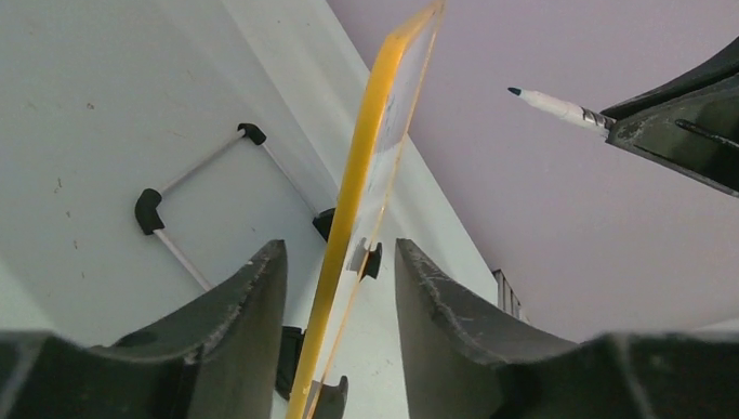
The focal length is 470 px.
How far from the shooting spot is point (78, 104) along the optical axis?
243 mm

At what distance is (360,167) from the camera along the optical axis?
0.389 ft

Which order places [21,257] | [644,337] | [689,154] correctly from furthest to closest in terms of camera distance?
[689,154] → [21,257] → [644,337]

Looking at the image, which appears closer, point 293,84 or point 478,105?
point 293,84

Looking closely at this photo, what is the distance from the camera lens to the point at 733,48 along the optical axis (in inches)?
10.67

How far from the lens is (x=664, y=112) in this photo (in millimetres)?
256

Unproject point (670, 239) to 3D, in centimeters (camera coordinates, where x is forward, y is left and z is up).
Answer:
(79.1, -49.5, -4.9)

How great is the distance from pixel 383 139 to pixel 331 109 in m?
0.430

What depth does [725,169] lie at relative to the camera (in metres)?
0.269

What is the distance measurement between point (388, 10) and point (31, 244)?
27.88 inches

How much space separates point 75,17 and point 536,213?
0.748 metres

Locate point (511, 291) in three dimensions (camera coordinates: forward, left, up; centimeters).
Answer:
(89.3, -26.4, -15.3)

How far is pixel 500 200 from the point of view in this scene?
2.764 ft

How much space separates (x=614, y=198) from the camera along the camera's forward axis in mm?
793

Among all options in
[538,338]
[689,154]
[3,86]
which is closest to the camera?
[538,338]

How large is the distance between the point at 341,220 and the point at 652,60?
761mm

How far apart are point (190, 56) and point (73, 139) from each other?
0.148 metres

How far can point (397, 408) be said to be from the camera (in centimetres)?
37.9

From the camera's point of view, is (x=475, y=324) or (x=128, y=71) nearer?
(x=475, y=324)

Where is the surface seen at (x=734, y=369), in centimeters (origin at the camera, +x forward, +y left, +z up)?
(3.4, -2.6, -1.1)

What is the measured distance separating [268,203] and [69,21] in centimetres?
17.5

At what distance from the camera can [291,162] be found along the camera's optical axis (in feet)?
1.351

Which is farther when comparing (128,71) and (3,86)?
(128,71)
